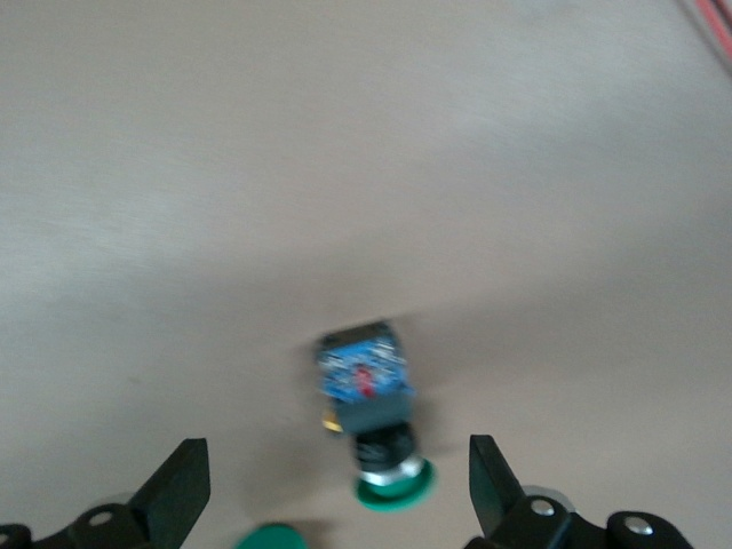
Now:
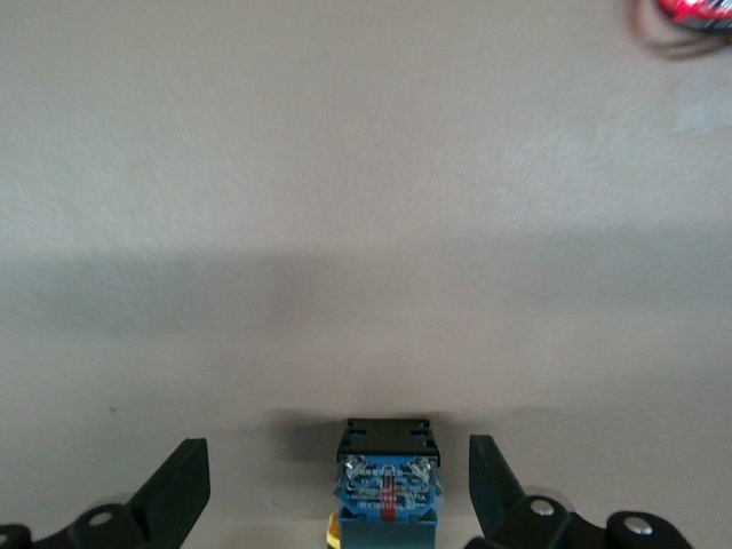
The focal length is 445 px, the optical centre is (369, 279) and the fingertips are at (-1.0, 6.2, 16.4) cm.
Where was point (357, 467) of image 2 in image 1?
[334, 363]
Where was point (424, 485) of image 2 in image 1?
[392, 363]
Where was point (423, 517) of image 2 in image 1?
[398, 388]
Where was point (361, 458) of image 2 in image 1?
[335, 355]
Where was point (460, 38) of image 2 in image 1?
out of view
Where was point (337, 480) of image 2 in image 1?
[323, 379]
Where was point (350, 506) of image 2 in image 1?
[339, 395]
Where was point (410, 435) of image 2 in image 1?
[373, 330]
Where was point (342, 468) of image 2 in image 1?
[323, 368]
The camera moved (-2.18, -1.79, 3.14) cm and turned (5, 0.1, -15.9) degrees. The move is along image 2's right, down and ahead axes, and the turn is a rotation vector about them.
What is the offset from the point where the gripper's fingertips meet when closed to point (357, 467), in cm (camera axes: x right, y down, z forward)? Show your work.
In image 1: (334, 363)
Lens distortion: small
With the camera's turn undone = (334, 363) rotated by (-5, -0.1, 15.9) degrees = (305, 390)
Parallax in y = 390 − 467 = -77 px
Pixels from centre = 390 − 279 = 111 px
Depth = (focal length × move down − pixels from centre × move ahead) ÷ parallax = (445 × (-1.79) − 111 × 3.14) ÷ (-77) = (-796.55 − 348.54) ÷ (-77) = -1145.09 ÷ (-77) = 14.9 cm
Right of the camera = (x − centre x) × depth ÷ focal length = (357 − 369) × 14.9 ÷ 445 = -0.4 cm
Down from the camera = (y − centre y) × depth ÷ focal length = (467 − 279) × 14.9 ÷ 445 = 6.3 cm
From the fingertips = (right, down, depth) − fingertips = (-0.4, 6.3, 14.9) − (-1.0, 6.2, 16.4) = (0.6, 0.1, -1.5) cm
Is that point where the fingertips would close? yes
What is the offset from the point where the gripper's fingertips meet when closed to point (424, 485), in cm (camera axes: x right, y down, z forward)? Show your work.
In image 1: (392, 363)
Lens distortion: small
With the camera's turn undone = (392, 363) rotated by (-5, -0.1, 15.9) degrees = (362, 407)
Parallax in y = 407 − 485 = -78 px
Pixels from centre = 407 − 279 = 128 px
Depth = (focal length × move down − pixels from centre × move ahead) ÷ parallax = (445 × (-1.79) − 128 × 3.14) ÷ (-78) = (-796.55 − 401.92) ÷ (-78) = -1198.47 ÷ (-78) = 15.4 cm
Right of the camera = (x − centre x) × depth ÷ focal length = (424 − 369) × 15.4 ÷ 445 = 1.9 cm
Down from the camera = (y − centre y) × depth ÷ focal length = (485 − 279) × 15.4 ÷ 445 = 7.1 cm
From the fingertips = (right, down, depth) − fingertips = (1.9, 7.1, 15.4) − (-1.0, 6.2, 16.4) = (2.9, 0.9, -1.0) cm
Is that point where the fingertips would close? maybe
